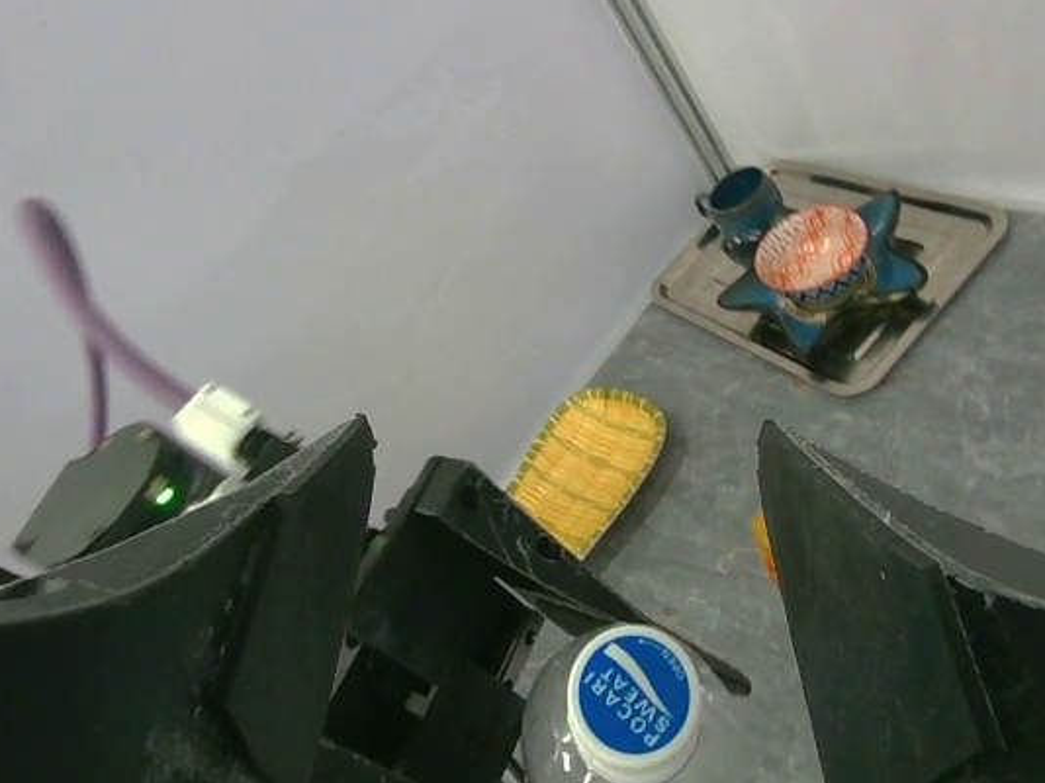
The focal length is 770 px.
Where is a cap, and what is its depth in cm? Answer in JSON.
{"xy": [633, 690], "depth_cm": 17.0}
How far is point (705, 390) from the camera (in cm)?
83.1
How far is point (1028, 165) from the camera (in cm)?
74.3
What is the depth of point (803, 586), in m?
0.120
